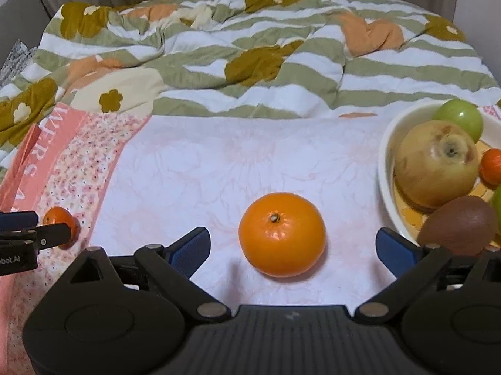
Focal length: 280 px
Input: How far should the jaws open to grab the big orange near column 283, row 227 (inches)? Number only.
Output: 2.2
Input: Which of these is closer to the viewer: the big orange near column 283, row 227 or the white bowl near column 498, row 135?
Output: big orange
